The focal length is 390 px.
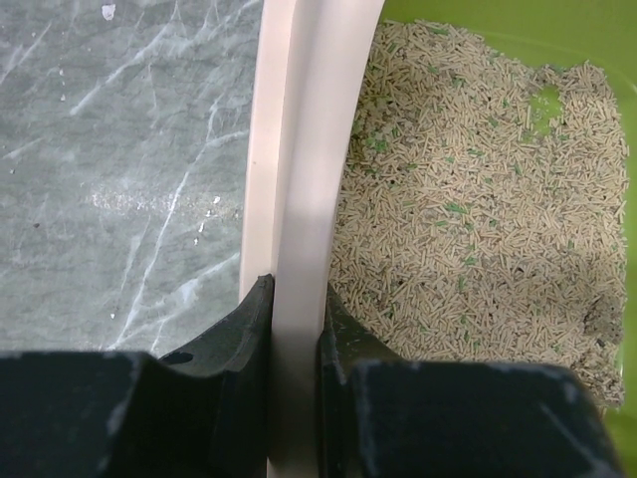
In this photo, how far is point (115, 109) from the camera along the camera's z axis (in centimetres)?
24.0

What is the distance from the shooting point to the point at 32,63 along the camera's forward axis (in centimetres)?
23.5

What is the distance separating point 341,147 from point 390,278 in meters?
0.17

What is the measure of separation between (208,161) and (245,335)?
0.588 feet

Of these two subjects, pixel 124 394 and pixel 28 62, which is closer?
pixel 124 394

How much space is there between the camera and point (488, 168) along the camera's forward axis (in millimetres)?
259

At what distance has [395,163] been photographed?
0.25 metres

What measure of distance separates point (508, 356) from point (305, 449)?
0.19 meters

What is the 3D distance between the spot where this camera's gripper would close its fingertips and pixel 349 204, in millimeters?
110

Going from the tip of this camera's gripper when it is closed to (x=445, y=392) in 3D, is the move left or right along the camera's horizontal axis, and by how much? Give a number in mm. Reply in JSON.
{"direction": "right", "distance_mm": 16}

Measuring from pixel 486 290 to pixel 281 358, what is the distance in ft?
0.63

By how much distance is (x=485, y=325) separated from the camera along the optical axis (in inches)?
9.70

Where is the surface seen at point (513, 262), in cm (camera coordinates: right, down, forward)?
(12.8, 1.4, 25.3)

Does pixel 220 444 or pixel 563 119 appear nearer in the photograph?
pixel 220 444

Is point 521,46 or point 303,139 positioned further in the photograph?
point 521,46

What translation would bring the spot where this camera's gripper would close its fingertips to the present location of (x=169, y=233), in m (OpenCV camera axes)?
(-0.086, -0.023, 0.092)

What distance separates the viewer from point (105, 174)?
0.24 metres

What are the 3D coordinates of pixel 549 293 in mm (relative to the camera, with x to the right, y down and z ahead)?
(154, 34, 256)

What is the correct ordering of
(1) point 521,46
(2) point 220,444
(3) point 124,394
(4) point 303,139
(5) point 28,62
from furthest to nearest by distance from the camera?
1. (1) point 521,46
2. (5) point 28,62
3. (4) point 303,139
4. (2) point 220,444
5. (3) point 124,394

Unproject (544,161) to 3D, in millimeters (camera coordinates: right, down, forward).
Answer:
(156, -54, 264)

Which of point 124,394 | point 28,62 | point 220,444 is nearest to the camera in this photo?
point 124,394

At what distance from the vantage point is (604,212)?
266 millimetres

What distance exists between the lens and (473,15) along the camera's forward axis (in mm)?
240

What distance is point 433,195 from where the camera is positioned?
9.96 inches

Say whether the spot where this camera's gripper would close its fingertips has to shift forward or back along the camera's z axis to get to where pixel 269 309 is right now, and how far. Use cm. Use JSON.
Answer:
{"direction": "back", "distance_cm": 4.0}

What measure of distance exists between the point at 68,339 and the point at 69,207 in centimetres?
7.9

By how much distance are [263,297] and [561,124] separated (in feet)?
0.84
